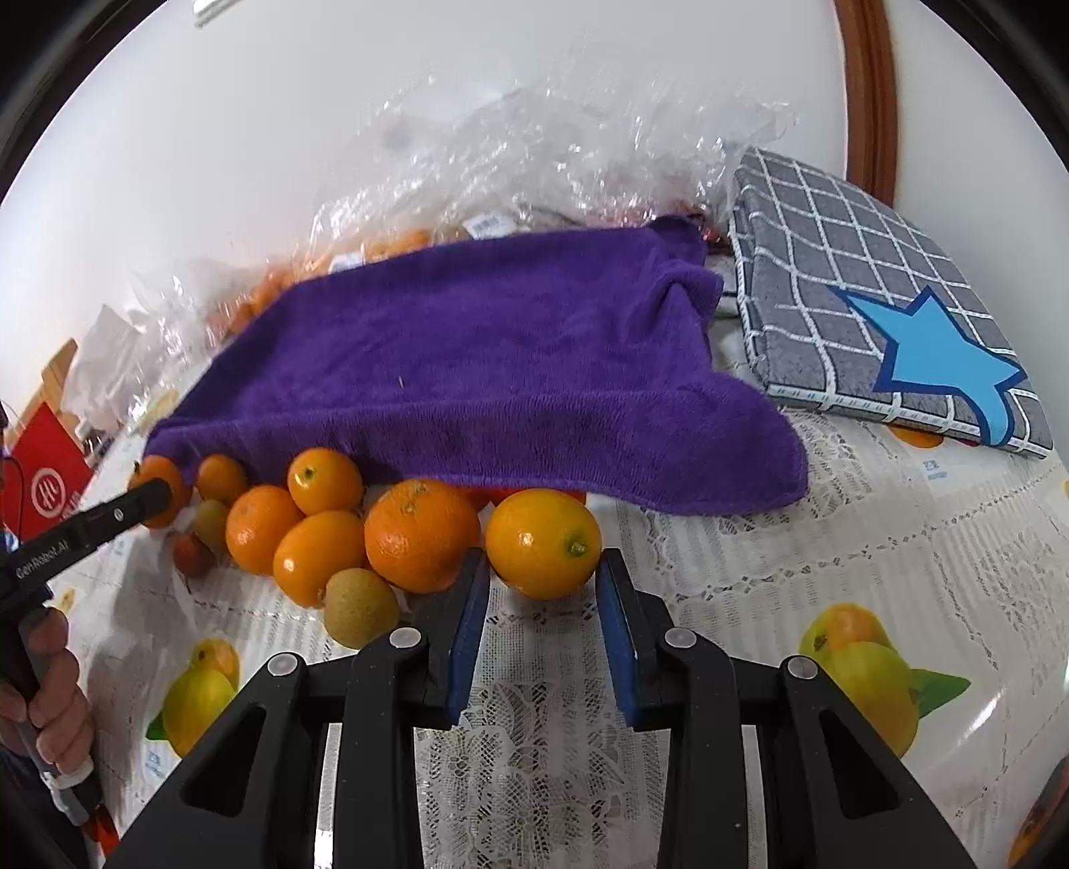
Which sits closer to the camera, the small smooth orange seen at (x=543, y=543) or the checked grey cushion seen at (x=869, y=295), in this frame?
the small smooth orange
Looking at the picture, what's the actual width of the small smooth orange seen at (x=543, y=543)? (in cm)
3.4 cm
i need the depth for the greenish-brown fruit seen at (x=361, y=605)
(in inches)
4.5 in
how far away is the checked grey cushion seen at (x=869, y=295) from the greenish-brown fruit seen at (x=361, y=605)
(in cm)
33.3 cm
